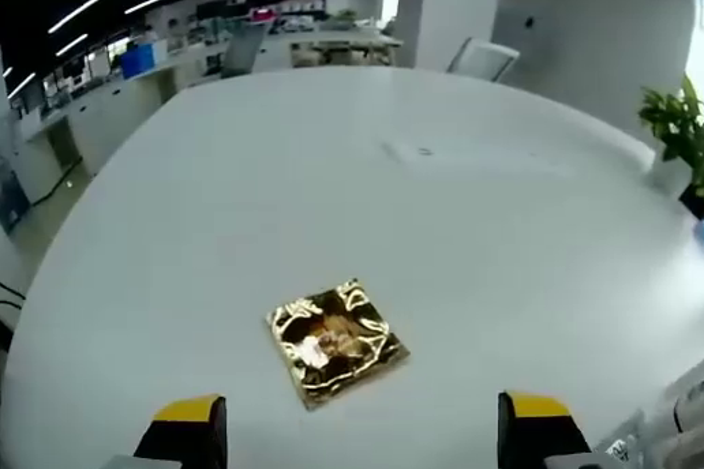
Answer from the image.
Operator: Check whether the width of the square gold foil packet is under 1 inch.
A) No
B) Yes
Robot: A) No
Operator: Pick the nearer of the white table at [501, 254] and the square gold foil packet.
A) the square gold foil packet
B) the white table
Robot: A) the square gold foil packet
